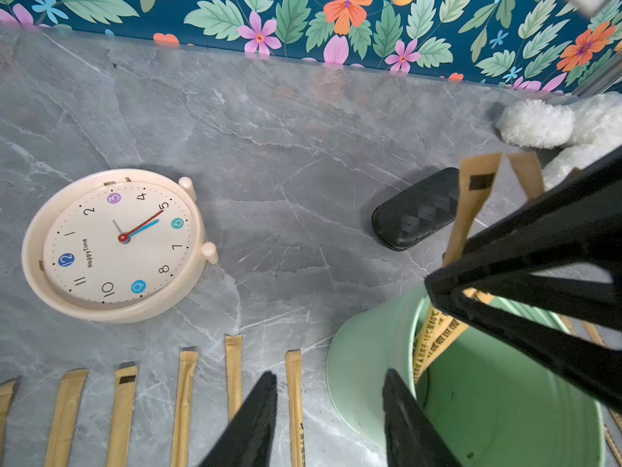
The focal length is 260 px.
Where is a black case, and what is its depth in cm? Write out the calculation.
Pixel: (420, 209)
Endpoints: (408, 187), (434, 231)
Size in pixels = √((434 − 408)² + (231 − 187)²) = 51 px
Real size ≈ 5.7 cm
Distance = focal length × real size / size in pixels = 260 × 5.7 / 51 = 29.1 cm
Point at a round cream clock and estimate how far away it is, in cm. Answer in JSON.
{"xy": [117, 248], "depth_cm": 21.8}
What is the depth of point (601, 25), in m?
0.47
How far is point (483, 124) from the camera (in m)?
0.46
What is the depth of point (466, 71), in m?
0.50
